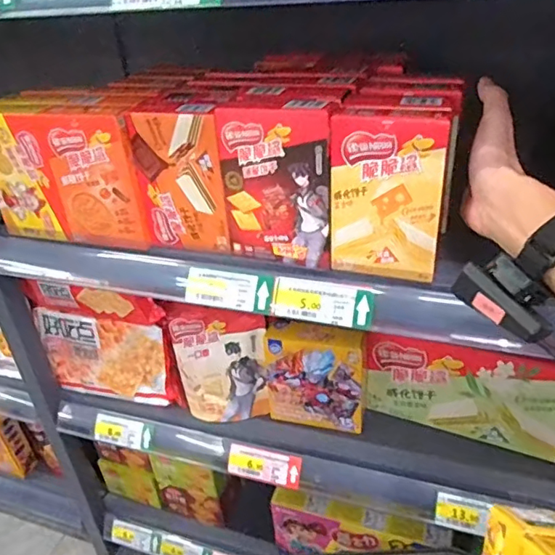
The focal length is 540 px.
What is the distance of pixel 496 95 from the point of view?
18.14 inches

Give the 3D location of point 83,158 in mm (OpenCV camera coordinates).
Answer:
(-197, -121, 546)

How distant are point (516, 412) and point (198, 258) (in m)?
0.404

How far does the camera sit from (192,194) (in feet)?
1.770

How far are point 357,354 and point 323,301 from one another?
145mm

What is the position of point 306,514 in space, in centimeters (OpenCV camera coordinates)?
(4.1, 34.0, 77.7)

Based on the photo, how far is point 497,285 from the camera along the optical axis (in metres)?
0.389

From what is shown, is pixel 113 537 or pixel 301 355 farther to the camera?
pixel 113 537

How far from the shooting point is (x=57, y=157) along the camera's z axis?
1.831 ft

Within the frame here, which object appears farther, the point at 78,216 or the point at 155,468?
the point at 155,468

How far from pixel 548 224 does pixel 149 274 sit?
15.72 inches

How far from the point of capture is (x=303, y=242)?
0.520m

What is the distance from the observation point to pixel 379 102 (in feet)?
1.612

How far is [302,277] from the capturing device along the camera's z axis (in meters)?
0.530

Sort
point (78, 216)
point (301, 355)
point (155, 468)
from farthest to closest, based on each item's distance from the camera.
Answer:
point (155, 468) > point (301, 355) > point (78, 216)

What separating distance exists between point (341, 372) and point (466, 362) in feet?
0.473

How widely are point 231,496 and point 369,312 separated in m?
0.563

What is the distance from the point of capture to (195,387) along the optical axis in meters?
0.722

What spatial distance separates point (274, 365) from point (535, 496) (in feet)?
1.101

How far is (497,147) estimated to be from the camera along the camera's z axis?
439mm

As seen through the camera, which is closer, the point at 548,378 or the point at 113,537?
the point at 548,378

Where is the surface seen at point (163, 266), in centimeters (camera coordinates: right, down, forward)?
(-12.6, -1.2, 59.1)

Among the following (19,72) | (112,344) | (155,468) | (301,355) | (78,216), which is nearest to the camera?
(78,216)
